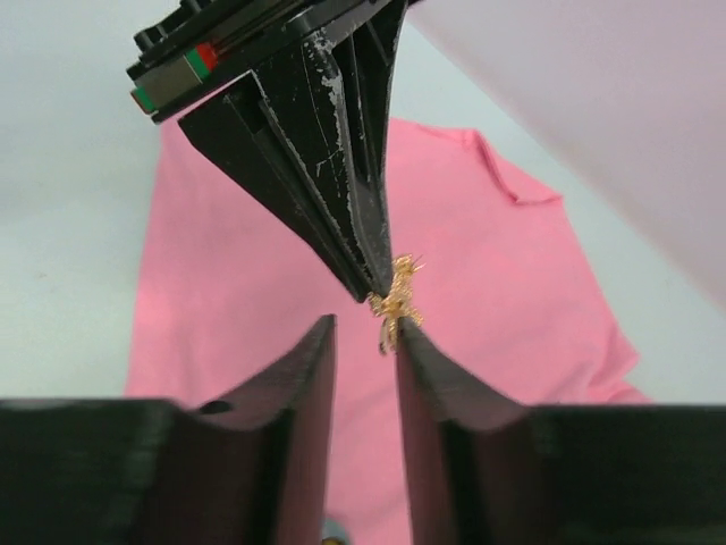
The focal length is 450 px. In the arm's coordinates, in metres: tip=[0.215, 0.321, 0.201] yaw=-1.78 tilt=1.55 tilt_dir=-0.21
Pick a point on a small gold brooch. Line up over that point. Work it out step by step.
Small gold brooch: pixel (397, 298)
Spot straight below the gripper: (284, 466)
Gap right in the image: about 0.013 m
Gap up in the image: about 0.016 m
Image right, in the arm's axes = (cos(yaw), sin(yaw)) = (cos(-1.78), sin(-1.78)) = (-0.208, -0.978)
Image up, in the arm's axes = (-sin(yaw), cos(yaw)) = (0.978, -0.208)
Move = gap right * image right + gap up * image up = 0.013 * (-0.208, -0.978) + 0.016 * (0.978, -0.208) = (0.013, -0.016) m
New position = tip + move = (0.215, 0.321) + (0.013, -0.016) = (0.228, 0.305) m
Length of the move = sqrt(0.013^2 + (-0.016)^2) = 0.021 m
Already lined up (within 0.02 m)? 0.021 >= 0.02, so no
